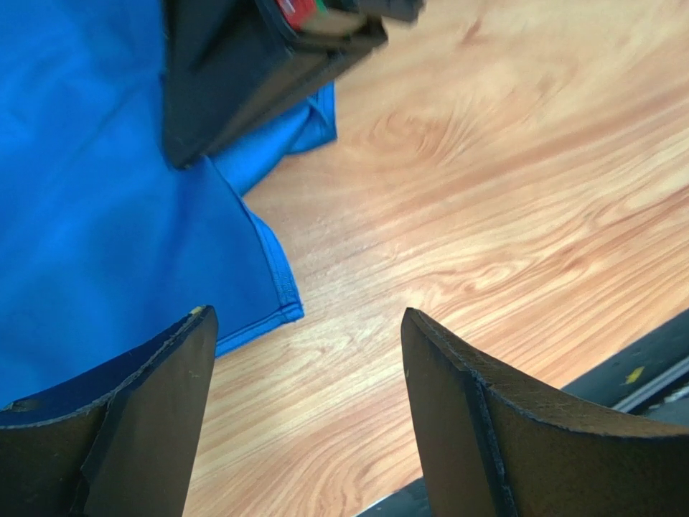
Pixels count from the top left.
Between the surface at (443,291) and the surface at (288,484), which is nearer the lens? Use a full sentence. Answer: In the comparison between the surface at (288,484) and the surface at (443,291), the closer to the camera is the surface at (288,484).
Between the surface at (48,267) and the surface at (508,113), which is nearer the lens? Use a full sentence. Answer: In the comparison between the surface at (508,113) and the surface at (48,267), the closer to the camera is the surface at (48,267).
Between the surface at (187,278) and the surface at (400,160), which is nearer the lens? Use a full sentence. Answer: In the comparison between the surface at (400,160) and the surface at (187,278), the closer to the camera is the surface at (187,278).
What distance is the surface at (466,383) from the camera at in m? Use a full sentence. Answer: The camera sees the surface at (466,383) at a depth of 0.091 metres.
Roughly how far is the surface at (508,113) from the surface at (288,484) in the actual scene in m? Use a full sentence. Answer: Taking depth into account, the surface at (508,113) and the surface at (288,484) are 0.232 metres apart.
